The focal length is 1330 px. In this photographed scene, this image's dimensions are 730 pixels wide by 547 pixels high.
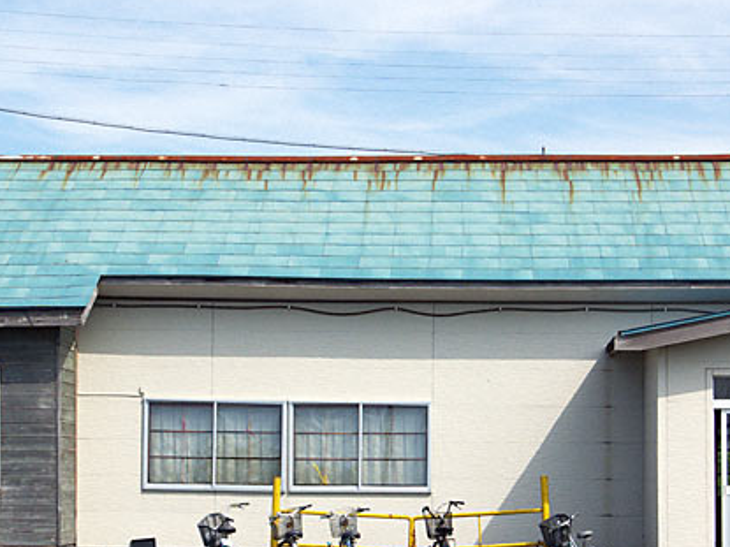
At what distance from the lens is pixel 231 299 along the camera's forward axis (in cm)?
1488

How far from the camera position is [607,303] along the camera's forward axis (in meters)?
14.6

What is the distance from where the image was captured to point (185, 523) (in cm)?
1462

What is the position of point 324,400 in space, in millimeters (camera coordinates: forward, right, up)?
(14658, -446, -1399)

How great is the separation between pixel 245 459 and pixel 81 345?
2.24 meters

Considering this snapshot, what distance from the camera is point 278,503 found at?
14165 mm

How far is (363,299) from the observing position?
1476cm

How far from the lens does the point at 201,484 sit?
48.1 ft

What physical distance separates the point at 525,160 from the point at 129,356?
545cm

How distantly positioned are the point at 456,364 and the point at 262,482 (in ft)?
8.21

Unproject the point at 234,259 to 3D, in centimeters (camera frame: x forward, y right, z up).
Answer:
(1475, -144, 15)

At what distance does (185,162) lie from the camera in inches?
655

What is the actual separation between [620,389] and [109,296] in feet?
18.8

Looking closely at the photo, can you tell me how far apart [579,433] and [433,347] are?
6.11 feet

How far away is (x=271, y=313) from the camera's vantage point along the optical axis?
14.9 m

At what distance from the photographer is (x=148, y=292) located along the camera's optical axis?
48.5 feet

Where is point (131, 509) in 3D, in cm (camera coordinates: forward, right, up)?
(1467, -258, -260)

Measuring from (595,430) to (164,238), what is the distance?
5291 millimetres
